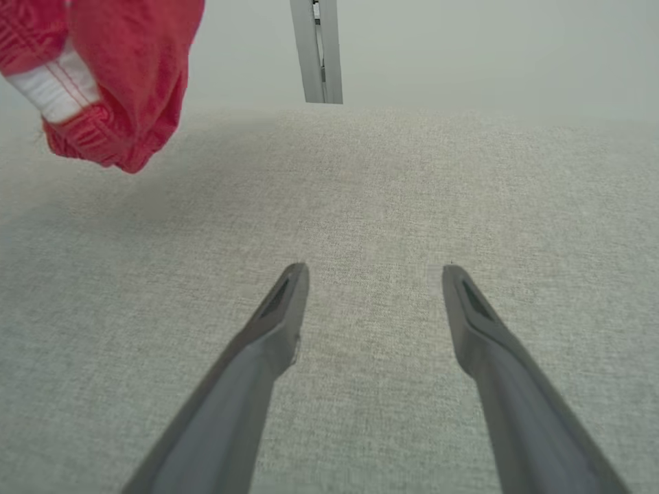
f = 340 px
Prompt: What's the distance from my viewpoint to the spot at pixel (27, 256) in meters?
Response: 0.220 m

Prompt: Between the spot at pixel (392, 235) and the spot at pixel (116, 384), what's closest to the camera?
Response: the spot at pixel (116, 384)

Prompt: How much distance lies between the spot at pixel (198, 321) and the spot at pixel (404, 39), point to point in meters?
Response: 0.592 m

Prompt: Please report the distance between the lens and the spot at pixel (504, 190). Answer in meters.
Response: 0.223 m

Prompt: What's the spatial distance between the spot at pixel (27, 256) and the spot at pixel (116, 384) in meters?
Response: 0.125 m

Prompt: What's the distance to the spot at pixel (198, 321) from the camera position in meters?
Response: 0.172 m

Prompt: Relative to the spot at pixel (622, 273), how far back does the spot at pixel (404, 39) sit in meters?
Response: 0.402 m

